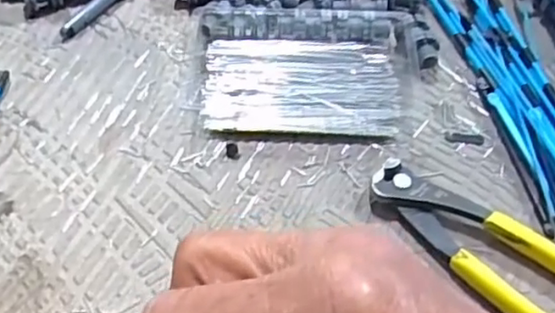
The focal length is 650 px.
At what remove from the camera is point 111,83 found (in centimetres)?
43.6

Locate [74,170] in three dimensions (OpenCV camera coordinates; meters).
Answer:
(-0.122, 0.008, 0.390)

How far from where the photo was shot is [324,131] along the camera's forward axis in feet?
1.333

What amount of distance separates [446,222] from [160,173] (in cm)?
16.7

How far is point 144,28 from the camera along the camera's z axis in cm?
47.3

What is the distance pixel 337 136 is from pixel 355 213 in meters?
0.056

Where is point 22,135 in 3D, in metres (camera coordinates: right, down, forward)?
(-0.160, -0.013, 0.406)

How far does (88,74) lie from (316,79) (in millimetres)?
155

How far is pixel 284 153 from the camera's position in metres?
0.398

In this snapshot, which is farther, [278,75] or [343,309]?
[278,75]

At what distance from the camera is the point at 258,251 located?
6.68 inches

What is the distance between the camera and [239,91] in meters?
0.429

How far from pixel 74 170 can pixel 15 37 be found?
0.446ft

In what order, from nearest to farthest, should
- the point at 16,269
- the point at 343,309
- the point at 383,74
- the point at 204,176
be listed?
the point at 343,309
the point at 16,269
the point at 204,176
the point at 383,74

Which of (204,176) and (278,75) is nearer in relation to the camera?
(204,176)

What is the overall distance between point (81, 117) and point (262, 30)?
13.7cm

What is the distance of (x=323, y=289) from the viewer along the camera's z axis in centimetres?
13.9

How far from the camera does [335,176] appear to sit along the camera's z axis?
0.385 meters

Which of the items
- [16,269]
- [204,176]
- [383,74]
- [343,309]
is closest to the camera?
[343,309]

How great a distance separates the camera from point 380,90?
420 millimetres

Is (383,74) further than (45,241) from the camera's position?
Yes

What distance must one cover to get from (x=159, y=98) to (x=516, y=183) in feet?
0.746

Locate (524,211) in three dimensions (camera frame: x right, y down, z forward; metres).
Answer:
(0.139, 0.031, 0.370)
